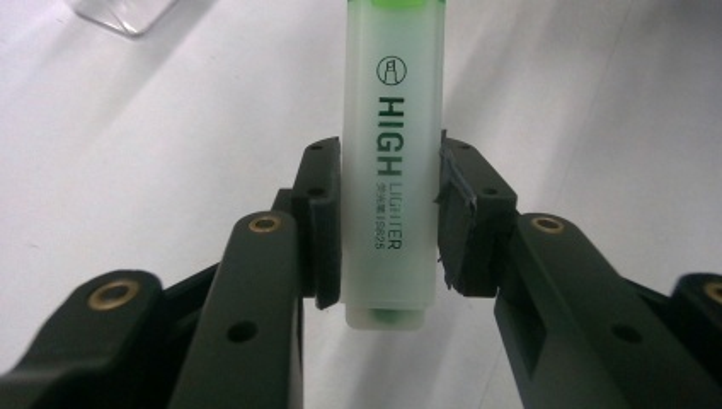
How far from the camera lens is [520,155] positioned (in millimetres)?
167

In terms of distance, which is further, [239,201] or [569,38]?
[569,38]

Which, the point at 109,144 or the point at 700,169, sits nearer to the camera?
the point at 700,169

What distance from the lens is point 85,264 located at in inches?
6.37

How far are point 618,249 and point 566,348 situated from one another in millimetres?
118

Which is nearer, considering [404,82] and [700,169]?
[404,82]

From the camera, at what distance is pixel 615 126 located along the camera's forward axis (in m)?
0.169

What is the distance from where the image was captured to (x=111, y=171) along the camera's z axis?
0.179m

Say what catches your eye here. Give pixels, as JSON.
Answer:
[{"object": "highlighter", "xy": [392, 171]}]

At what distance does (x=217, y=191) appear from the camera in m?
0.171

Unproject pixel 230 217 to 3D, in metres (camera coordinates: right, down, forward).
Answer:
(-0.059, 0.006, 0.166)

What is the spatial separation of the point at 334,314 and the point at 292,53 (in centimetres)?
13.8

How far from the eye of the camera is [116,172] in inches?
7.01

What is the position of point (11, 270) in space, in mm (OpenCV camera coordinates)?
(-156, 29, 163)

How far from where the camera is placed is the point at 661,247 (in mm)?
146

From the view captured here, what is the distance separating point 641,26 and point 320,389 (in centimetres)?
23.4

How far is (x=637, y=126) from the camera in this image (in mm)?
168

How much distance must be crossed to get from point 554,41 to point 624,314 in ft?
0.590
